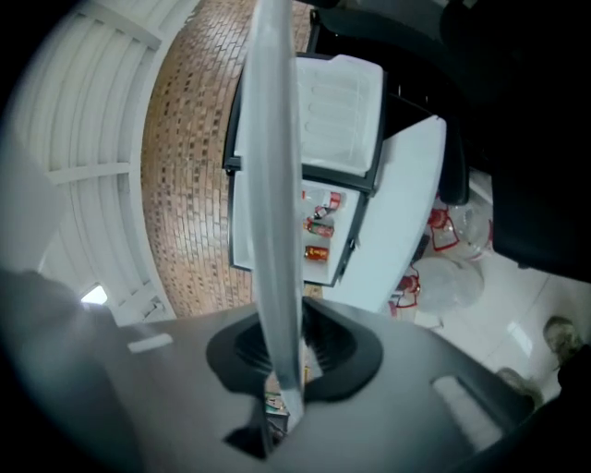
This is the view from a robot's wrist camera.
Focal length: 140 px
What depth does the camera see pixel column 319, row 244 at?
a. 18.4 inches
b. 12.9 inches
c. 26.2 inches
c
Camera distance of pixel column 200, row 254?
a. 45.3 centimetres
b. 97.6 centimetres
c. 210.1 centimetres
b
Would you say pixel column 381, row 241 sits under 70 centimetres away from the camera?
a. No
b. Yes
b
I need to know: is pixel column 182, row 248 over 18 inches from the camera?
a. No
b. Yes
b
